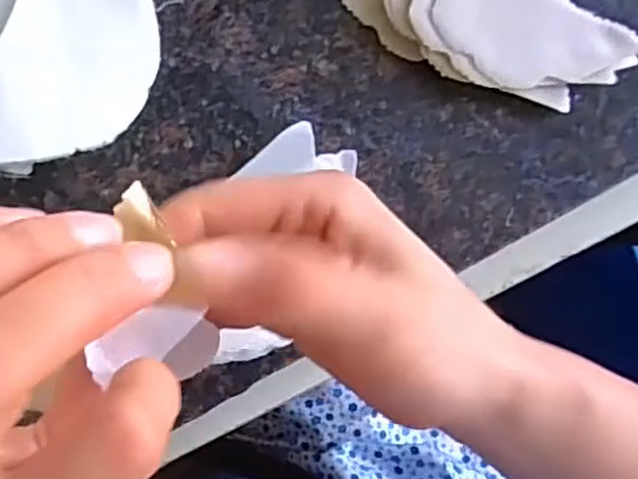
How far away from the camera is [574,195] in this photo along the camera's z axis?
0.392 meters

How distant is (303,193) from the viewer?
21.8 cm

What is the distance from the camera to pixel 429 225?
377mm

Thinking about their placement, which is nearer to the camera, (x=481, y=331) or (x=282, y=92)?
(x=481, y=331)

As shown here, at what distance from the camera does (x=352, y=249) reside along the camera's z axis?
0.712 feet

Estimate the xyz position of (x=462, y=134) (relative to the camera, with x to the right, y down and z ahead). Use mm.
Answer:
(74, -54, 386)

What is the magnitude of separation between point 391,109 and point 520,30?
76mm

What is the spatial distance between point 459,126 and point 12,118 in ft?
0.751

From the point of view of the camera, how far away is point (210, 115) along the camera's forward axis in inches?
14.29

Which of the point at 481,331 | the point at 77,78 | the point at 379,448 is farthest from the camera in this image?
the point at 379,448

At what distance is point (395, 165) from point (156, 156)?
0.125 m

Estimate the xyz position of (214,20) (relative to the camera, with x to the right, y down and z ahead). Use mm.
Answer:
(-56, -113, 369)

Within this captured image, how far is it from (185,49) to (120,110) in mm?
48

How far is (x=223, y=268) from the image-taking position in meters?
0.176

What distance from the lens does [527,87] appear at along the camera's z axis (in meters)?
0.382

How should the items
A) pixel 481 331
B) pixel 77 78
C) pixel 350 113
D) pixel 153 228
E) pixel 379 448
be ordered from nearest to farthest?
pixel 153 228 < pixel 481 331 < pixel 77 78 < pixel 350 113 < pixel 379 448

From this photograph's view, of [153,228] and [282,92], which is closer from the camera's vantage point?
[153,228]

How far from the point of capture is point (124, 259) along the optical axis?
14.3cm

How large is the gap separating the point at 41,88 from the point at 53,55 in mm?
17

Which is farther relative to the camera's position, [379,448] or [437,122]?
[379,448]

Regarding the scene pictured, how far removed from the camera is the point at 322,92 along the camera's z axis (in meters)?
0.375

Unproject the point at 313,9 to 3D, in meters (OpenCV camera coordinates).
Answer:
(-0.005, -0.119, 0.379)
